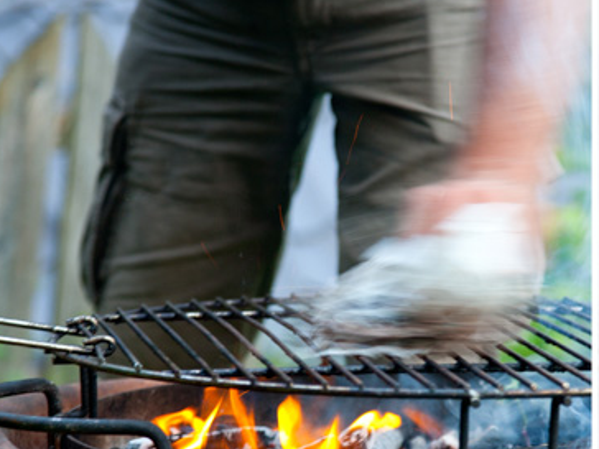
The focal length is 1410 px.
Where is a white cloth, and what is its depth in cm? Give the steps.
Pixel: (433, 286)
Edge pixels: (315, 336), (540, 244)
Apparent span = √((540 − 315)² + (336 − 244)²) = 243 px
True span ≈ 19.8 cm
Distance = focal length × true span ÷ apparent span = 1410 × 19.8 ÷ 243 = 114.9 cm
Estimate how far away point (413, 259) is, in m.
1.144
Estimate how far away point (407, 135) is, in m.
1.591
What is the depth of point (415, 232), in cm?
116.1
